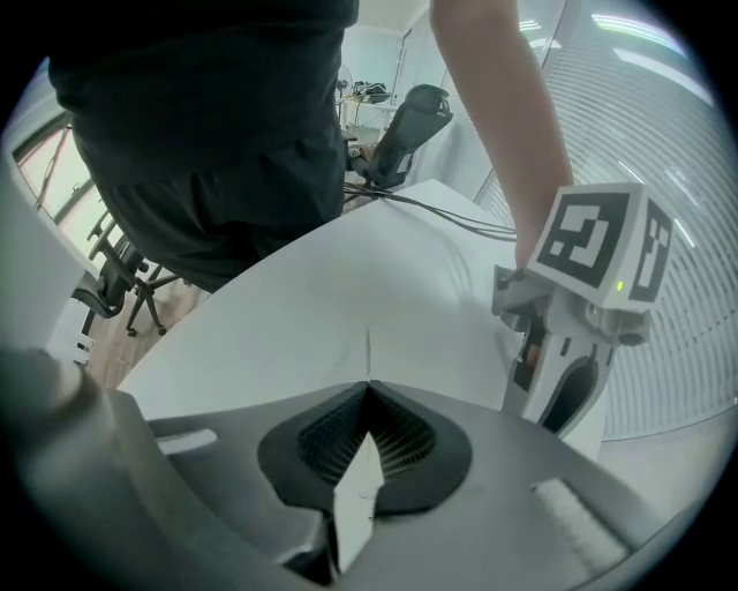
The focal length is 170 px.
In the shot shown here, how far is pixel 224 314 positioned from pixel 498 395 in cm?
30.1

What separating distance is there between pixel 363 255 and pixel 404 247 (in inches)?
2.30

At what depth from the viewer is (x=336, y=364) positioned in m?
0.146

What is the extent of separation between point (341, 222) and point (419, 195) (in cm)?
17.3

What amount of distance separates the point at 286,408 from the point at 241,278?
16.7 centimetres

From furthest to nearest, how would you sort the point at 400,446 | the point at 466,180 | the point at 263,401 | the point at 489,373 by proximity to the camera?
the point at 466,180
the point at 489,373
the point at 263,401
the point at 400,446

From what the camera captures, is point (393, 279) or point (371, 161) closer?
point (393, 279)

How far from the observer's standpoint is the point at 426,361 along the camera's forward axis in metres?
0.157

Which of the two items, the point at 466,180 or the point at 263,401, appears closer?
the point at 263,401

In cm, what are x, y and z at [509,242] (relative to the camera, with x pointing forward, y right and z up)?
(29.0, 28.2, 10.4)

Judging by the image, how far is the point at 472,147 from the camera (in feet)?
3.093

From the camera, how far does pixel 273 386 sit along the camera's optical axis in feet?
0.419

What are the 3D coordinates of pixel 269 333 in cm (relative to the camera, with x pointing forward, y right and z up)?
(15.0, -9.4, -3.7)

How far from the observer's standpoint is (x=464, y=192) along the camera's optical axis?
1165 millimetres

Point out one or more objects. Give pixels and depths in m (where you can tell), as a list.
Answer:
- glasses [366, 352]
- dark office chair [409, 121]
- table [288, 313]: 0.162 m

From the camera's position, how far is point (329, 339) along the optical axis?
15.6 cm

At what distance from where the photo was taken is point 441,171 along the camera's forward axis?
4.084ft

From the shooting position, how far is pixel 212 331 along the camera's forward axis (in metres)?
0.139
